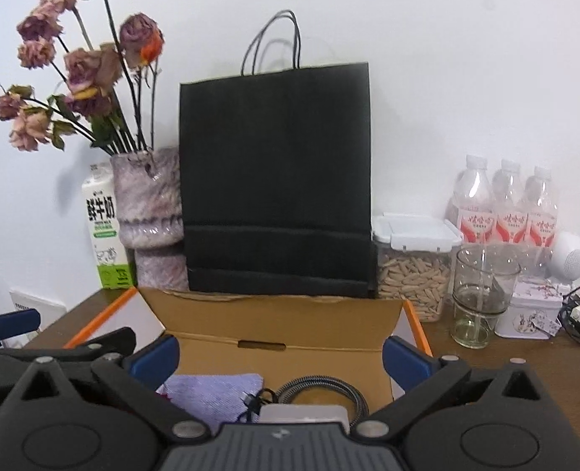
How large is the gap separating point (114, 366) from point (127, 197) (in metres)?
0.41

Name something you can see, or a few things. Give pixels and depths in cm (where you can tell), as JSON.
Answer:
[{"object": "seed container", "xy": [414, 267], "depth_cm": 37.1}, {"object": "tin", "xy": [534, 309], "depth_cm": 31.6}, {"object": "glass", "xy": [479, 297]}, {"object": "purple cloth", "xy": [215, 393], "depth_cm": 27.6}, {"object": "box", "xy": [282, 322], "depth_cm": 34.9}, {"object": "coiled braided cable", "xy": [324, 385]}]

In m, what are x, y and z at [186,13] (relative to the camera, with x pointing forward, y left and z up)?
(0.434, 0.179, 0.405)

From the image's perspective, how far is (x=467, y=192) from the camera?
38.9 cm

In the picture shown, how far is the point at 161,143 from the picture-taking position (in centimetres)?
52.0

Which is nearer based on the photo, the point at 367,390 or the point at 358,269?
the point at 367,390

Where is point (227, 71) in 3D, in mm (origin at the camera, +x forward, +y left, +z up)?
(457, 100, 272)

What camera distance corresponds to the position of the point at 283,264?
0.41 m

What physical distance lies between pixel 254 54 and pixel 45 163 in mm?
607

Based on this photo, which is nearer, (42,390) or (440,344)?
(42,390)

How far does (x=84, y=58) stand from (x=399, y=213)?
49.5 centimetres

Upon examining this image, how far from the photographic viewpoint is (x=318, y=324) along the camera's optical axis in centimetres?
34.3

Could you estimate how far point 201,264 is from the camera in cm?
43.7

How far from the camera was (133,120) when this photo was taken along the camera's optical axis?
448 mm

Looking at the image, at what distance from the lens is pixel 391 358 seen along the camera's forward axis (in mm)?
121

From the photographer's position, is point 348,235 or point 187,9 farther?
point 187,9

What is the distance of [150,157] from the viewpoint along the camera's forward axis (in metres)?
0.41
